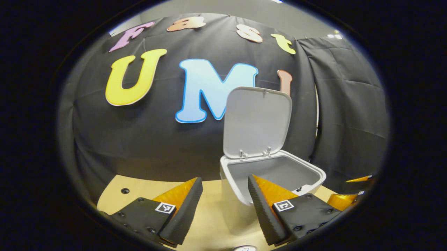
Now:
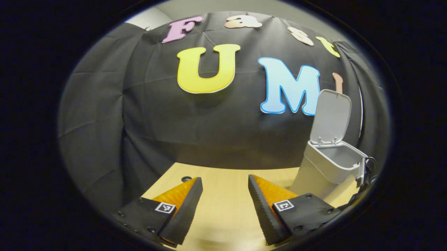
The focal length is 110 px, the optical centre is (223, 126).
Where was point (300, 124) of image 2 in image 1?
hidden
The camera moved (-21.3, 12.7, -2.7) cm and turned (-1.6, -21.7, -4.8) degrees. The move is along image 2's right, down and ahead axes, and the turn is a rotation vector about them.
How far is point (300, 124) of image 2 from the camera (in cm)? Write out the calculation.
In image 1: hidden, so can't triangulate
Depth by eye ≈ 45.8 cm
